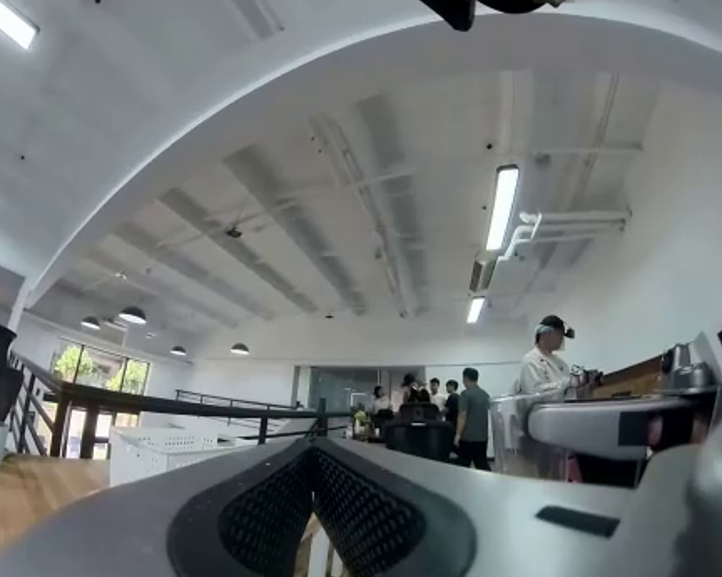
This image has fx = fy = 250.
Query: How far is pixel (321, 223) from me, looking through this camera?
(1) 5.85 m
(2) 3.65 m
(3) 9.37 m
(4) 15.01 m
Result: 2
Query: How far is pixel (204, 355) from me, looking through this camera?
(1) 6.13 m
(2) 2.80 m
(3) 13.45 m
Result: 1
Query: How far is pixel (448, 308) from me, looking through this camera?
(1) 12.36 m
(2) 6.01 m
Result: 2
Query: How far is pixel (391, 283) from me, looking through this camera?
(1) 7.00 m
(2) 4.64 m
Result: 2
